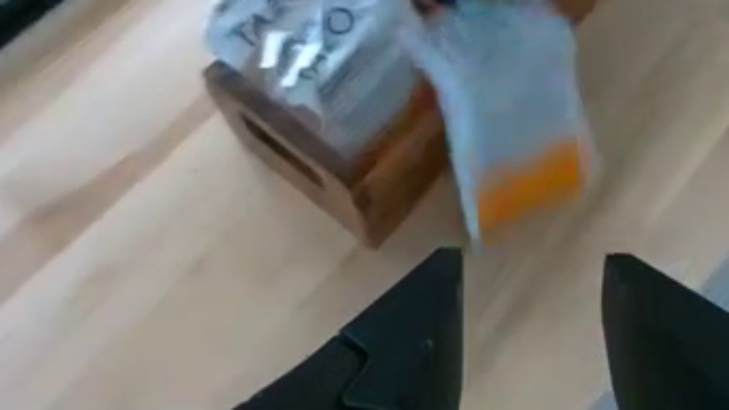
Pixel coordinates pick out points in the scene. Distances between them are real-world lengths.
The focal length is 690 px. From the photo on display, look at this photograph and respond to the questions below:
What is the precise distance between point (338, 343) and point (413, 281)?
0.066ft

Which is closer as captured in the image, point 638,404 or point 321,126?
point 638,404

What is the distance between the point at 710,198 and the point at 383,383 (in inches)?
10.25

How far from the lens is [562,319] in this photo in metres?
0.270

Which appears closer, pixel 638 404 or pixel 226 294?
pixel 638 404

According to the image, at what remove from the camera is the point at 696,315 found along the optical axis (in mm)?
78

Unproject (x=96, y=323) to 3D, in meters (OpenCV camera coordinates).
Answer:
(-0.102, 0.046, 0.292)

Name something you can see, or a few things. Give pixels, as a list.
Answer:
- white-and-orange sachet (519, 147)

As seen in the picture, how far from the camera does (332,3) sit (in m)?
0.251

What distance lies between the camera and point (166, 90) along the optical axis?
32.6 centimetres

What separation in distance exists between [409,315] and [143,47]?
0.943ft

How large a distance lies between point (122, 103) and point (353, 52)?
128mm

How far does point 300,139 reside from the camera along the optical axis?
242 millimetres

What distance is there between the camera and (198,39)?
0.333m

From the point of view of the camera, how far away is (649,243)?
0.905ft

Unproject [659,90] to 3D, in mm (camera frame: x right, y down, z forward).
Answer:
(136, -53, 299)

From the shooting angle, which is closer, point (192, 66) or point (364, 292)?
point (364, 292)

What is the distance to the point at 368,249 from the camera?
0.950ft
